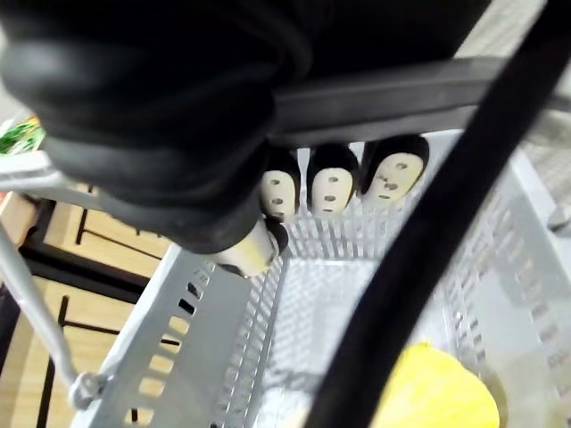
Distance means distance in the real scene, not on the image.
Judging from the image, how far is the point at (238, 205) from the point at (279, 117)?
I get 26 mm.
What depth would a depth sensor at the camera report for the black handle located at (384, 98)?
67 mm, roughly.
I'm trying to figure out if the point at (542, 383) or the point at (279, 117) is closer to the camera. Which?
Pretty sure it's the point at (279, 117).
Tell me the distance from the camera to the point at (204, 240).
The point at (204, 240) sits about 73 mm away.
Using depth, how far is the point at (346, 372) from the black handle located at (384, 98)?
Approximately 63 mm.
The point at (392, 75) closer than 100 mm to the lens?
yes
